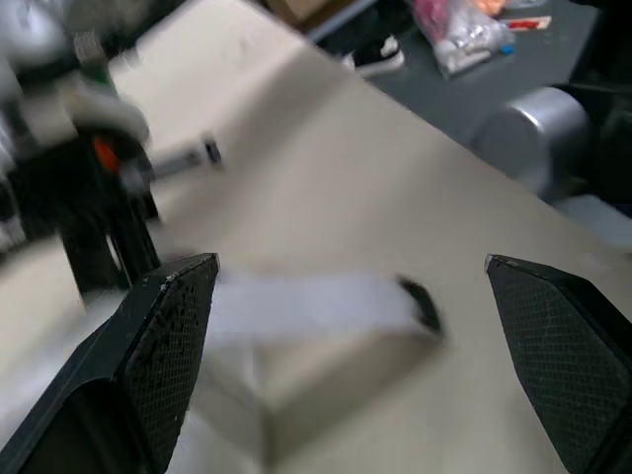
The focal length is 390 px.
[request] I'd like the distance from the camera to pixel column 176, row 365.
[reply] 0.072 meters.
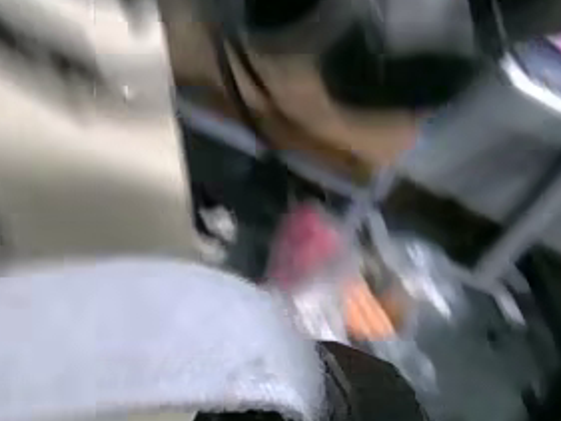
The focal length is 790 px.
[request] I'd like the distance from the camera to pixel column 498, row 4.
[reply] 0.322 meters.
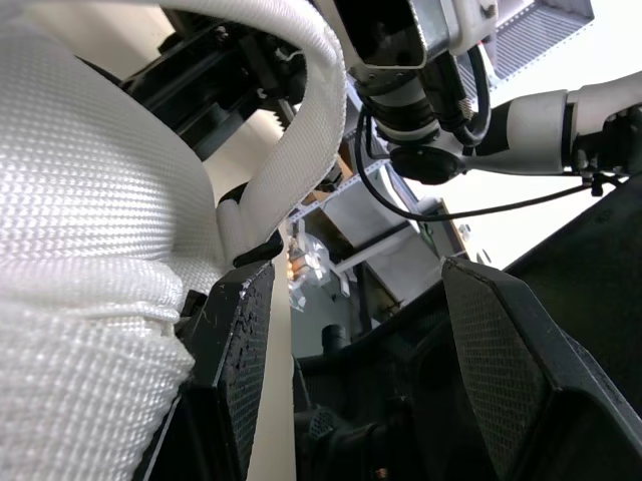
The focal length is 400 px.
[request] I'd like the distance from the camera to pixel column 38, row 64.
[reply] 0.073 meters.
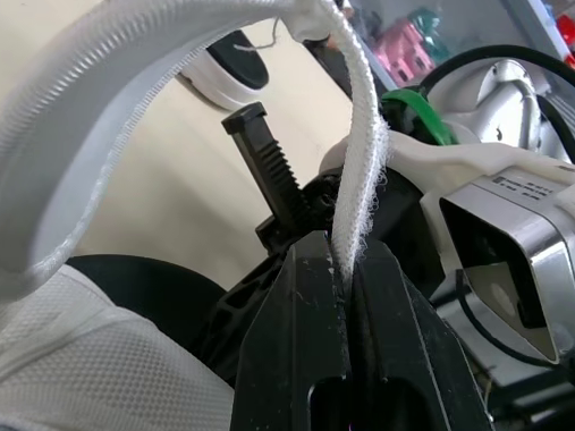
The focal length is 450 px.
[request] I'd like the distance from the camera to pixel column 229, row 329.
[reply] 0.130 meters.
